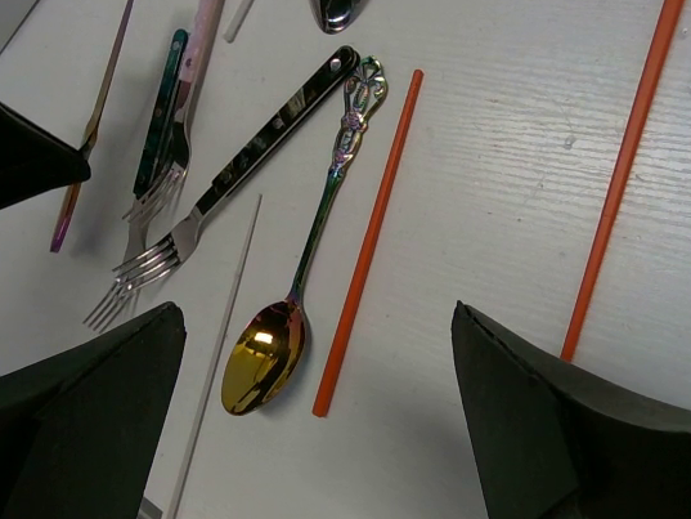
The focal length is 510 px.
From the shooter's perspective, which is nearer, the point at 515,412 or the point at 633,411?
the point at 633,411

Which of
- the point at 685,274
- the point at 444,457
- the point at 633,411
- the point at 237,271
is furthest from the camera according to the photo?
the point at 237,271

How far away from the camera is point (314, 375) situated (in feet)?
0.919

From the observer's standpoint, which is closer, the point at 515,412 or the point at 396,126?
the point at 515,412

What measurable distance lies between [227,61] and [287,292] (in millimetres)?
155

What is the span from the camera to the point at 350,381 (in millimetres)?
269

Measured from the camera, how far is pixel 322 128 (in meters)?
0.283

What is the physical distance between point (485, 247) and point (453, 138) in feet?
0.182

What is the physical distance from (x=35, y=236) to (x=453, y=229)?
1.210ft

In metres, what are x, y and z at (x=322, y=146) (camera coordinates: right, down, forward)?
(-0.013, -0.063, 0.283)

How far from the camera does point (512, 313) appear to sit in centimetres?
22.8

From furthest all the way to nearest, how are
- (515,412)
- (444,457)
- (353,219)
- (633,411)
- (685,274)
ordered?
(353,219) > (444,457) > (685,274) > (515,412) > (633,411)

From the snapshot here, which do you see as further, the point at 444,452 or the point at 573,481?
the point at 444,452

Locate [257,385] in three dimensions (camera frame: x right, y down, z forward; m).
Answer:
(-0.046, 0.066, 0.264)

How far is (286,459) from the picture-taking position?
288mm

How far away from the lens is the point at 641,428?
6.1 cm

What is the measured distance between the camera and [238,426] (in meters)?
0.306

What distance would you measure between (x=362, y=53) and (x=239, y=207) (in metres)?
0.116

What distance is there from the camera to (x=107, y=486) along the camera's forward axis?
9.9 cm

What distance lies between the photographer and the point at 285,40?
0.298 meters

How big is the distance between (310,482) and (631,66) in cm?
25.5

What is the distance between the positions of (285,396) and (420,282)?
0.106 meters

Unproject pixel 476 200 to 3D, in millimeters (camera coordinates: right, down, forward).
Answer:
(62, -28, 238)
